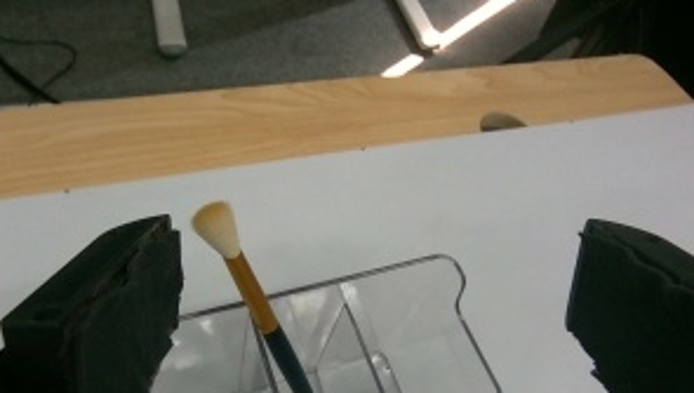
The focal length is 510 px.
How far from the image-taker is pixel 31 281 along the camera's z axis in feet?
0.88

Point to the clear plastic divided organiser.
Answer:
[441,347]

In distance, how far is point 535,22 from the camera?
1.77 metres

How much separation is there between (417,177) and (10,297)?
264mm

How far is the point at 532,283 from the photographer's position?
33.6 centimetres

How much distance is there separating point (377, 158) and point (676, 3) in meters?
1.23

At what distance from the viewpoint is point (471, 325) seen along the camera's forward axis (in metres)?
0.31

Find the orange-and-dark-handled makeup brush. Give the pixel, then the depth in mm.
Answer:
(269,330), 177 mm

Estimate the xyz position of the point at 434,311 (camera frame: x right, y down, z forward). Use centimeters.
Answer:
(3.7, 5.0, 21.8)

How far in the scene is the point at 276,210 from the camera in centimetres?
33.0

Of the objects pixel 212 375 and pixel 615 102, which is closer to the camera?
pixel 212 375

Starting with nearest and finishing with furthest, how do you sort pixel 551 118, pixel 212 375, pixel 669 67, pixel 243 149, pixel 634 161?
pixel 212 375
pixel 243 149
pixel 634 161
pixel 551 118
pixel 669 67

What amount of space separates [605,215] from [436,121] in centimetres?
15.3

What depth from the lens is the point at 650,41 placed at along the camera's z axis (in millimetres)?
1336

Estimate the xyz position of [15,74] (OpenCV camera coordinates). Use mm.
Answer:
(-780, -287, 1184)

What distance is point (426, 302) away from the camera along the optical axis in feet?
0.72

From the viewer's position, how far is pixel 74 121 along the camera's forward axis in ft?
1.20

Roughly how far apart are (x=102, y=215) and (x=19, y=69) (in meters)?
1.15

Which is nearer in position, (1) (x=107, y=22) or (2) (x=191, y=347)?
(2) (x=191, y=347)
